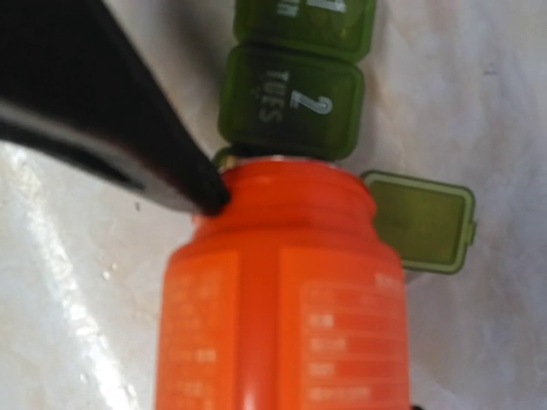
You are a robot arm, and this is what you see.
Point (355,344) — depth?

6.6 cm

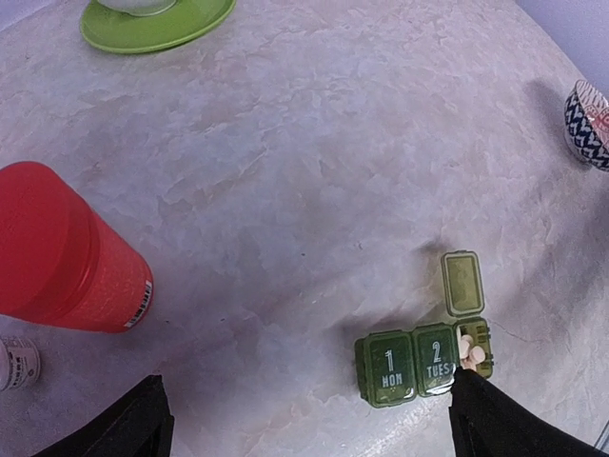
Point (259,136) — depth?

22.6 cm

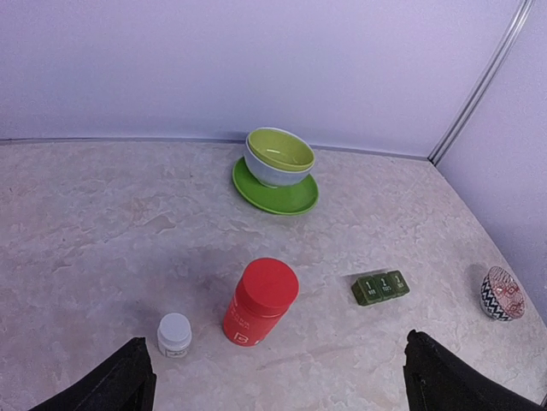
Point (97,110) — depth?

46.1 cm

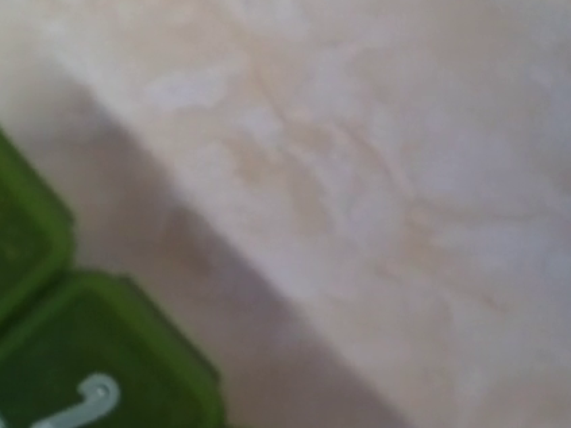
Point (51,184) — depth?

11.0 cm

